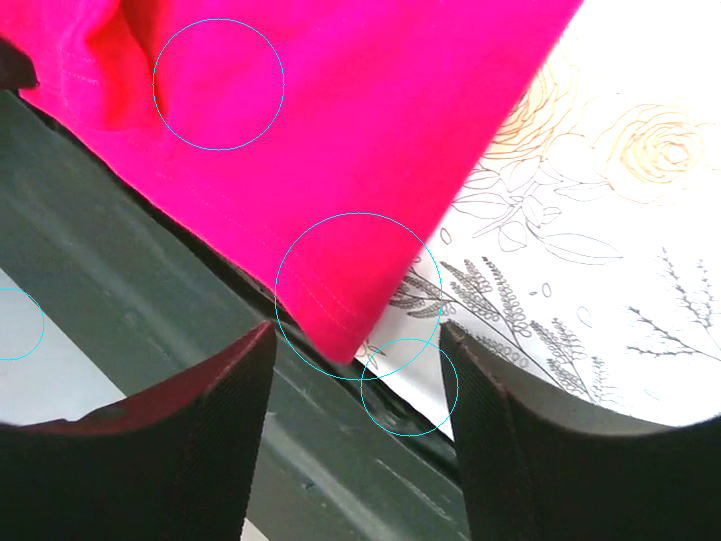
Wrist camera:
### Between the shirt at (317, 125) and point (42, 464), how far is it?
About 12.1 cm

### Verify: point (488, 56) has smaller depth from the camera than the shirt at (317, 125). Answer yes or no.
Yes

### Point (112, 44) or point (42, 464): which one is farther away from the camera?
Point (112, 44)

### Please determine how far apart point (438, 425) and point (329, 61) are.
About 13.1 cm

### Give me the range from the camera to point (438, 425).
About 16.4 cm

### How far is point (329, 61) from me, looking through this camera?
About 13.5 cm

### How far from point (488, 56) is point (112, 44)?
About 13.6 cm

